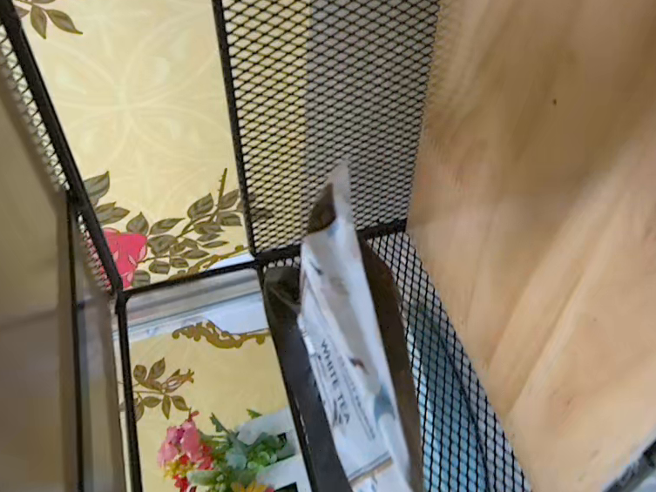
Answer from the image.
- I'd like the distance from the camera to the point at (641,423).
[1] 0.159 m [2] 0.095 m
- 1
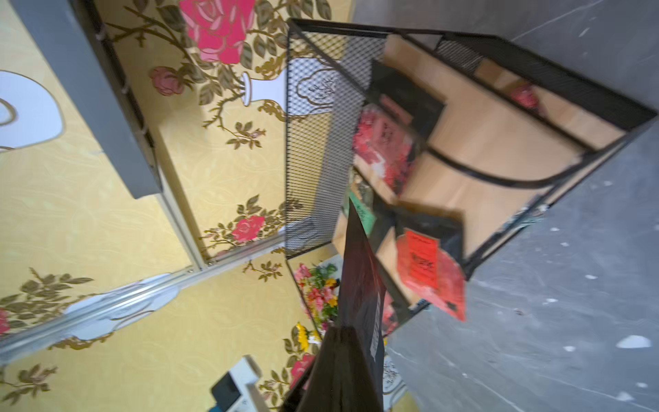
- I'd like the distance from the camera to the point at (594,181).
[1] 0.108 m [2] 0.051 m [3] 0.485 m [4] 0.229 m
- 4
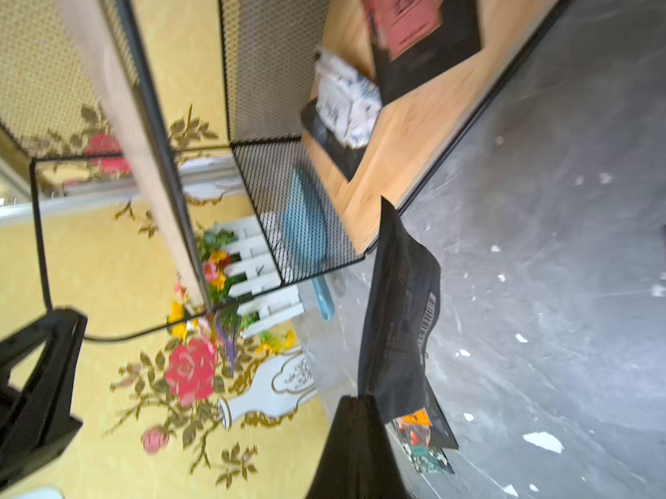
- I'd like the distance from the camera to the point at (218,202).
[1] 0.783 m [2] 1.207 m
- 1
